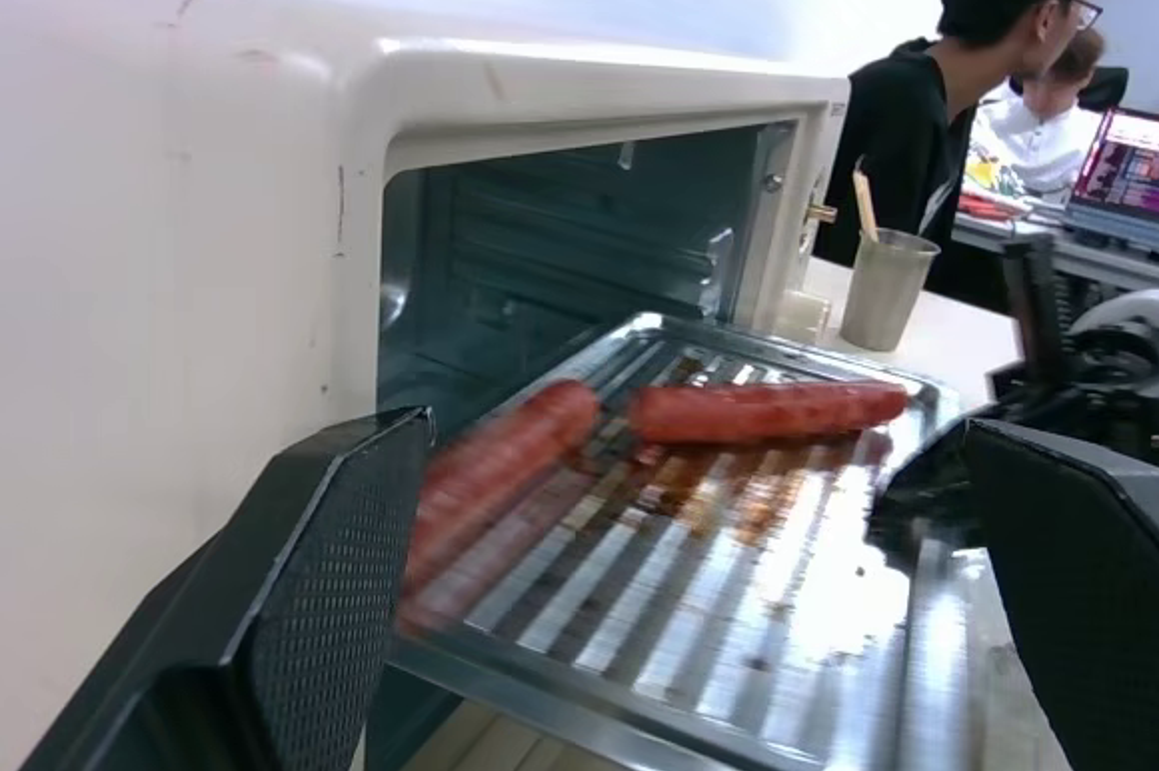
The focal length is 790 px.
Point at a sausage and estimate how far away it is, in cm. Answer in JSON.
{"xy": [814, 408], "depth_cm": 30.6}
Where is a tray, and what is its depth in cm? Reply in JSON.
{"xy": [686, 612], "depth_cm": 21.2}
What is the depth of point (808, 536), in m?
0.251
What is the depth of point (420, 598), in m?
0.197
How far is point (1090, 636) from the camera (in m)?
0.074
